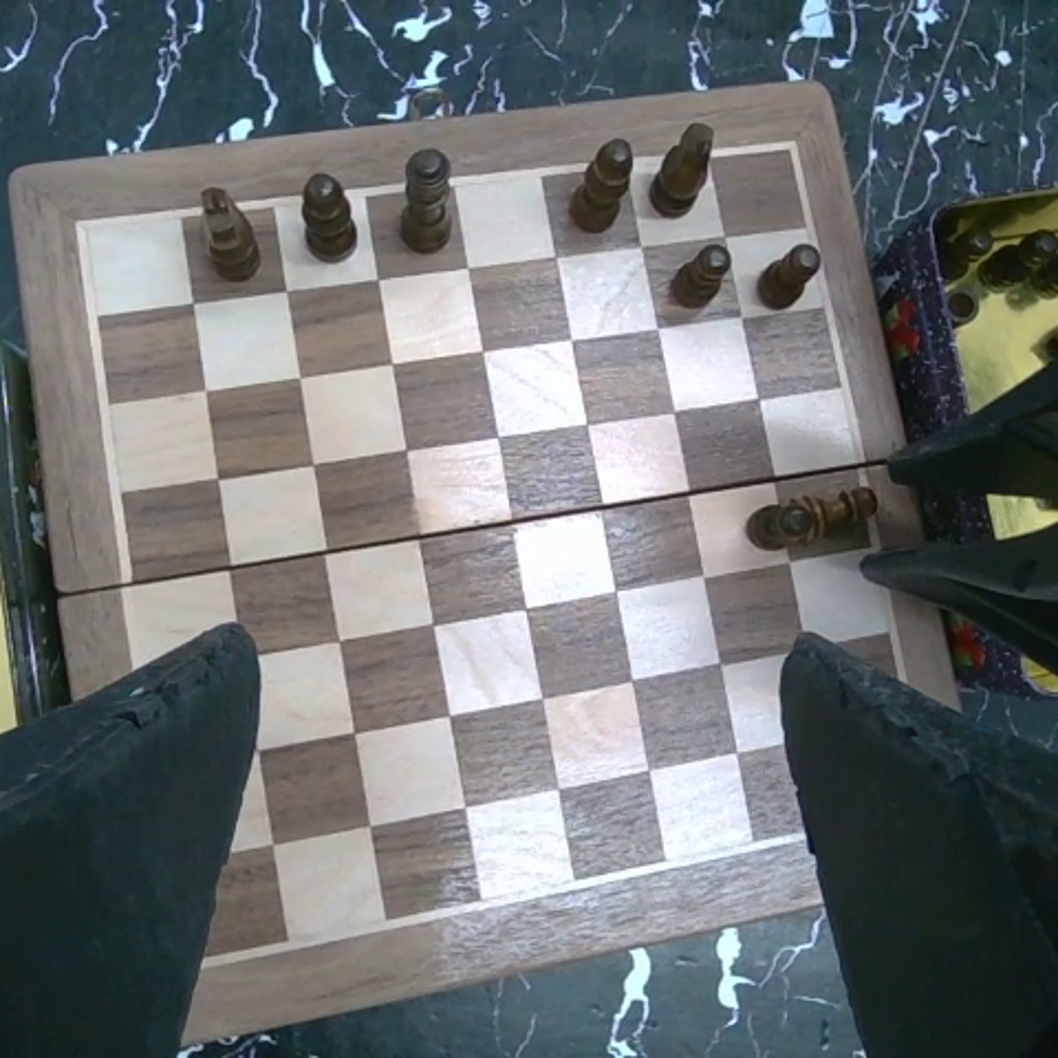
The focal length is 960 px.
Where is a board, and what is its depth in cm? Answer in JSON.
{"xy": [452, 474], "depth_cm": 31.6}
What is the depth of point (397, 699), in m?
0.307
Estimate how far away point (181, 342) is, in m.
0.311
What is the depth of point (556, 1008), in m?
0.328
